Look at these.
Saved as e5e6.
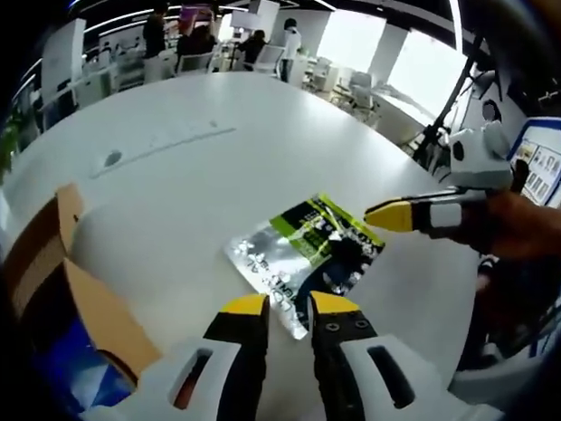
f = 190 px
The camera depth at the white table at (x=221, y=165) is 26.5cm.
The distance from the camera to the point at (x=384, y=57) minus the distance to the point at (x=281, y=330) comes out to 276.4cm.
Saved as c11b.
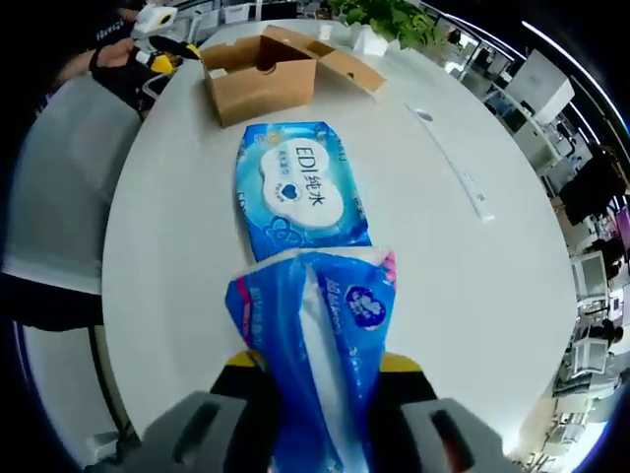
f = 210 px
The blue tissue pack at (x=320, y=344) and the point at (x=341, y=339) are 0.8cm apart.
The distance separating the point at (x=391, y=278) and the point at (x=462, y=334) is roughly 19.4cm.
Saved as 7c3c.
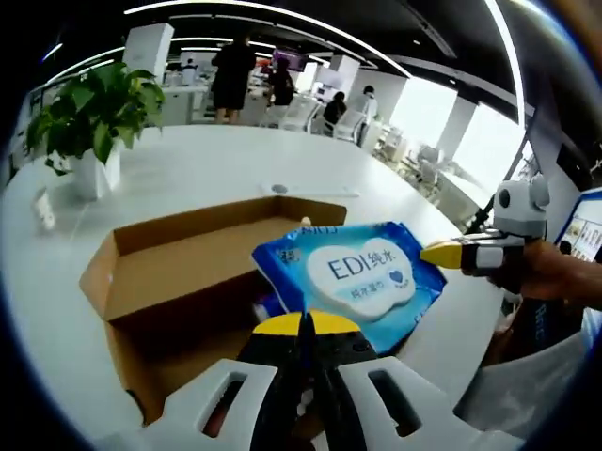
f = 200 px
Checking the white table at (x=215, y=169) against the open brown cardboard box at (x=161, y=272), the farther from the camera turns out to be the white table.
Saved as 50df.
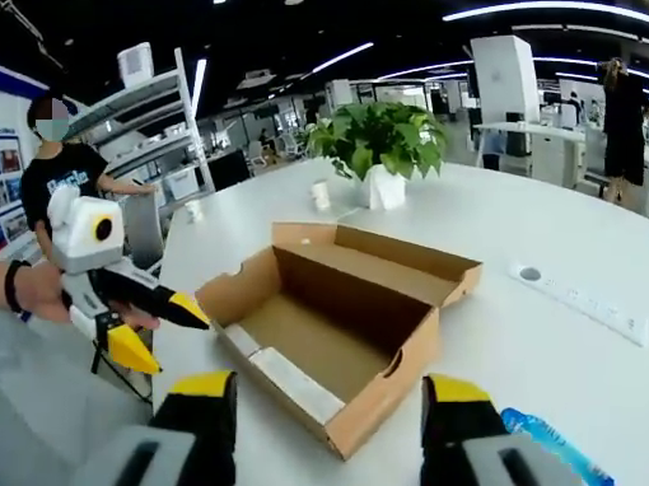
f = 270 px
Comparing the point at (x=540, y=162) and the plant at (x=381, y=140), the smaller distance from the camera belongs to the plant at (x=381, y=140).
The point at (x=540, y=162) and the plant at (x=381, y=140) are 274.0cm apart.
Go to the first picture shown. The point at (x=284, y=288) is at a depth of 16.7cm.
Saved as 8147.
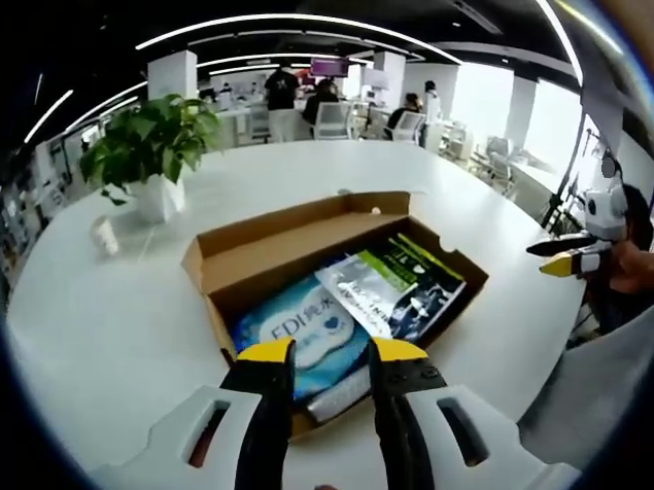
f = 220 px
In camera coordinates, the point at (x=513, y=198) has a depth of 183.2cm.
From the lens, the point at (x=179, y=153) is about 34.5cm away.
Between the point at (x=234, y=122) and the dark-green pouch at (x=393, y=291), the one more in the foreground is the dark-green pouch at (x=393, y=291).
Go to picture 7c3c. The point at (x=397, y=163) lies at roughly 437.7cm from the camera.
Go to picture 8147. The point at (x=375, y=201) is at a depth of 37.3cm.
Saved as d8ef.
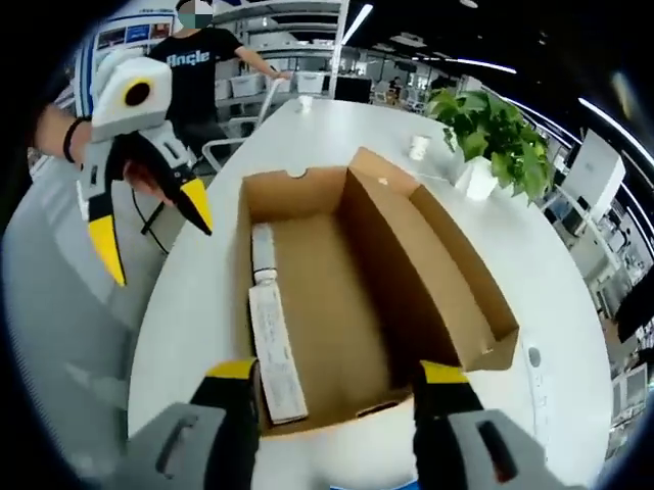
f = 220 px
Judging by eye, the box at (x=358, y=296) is 26.3cm from the camera.
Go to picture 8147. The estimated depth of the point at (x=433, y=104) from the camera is 275.6cm.
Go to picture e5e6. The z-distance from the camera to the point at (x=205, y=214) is 20.6cm.
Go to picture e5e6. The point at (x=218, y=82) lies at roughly 56.1cm from the camera.
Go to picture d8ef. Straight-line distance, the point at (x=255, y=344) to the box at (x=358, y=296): 14.5cm.
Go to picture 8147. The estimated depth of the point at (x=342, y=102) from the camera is 233.3cm.
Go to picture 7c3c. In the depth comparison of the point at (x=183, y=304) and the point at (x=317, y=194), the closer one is the point at (x=183, y=304).
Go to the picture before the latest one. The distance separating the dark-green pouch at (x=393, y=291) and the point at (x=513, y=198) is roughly 272.7cm.
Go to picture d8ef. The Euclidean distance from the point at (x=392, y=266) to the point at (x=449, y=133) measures 55.7cm.
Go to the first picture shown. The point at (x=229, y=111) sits 39.1cm from the camera.
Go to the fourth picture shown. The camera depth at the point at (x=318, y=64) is 498.7cm.
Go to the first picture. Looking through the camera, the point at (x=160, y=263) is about 15.7cm away.
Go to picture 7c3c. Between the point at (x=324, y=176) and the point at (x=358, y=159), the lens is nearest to the point at (x=324, y=176).
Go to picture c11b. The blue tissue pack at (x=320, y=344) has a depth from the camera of 7.0cm.
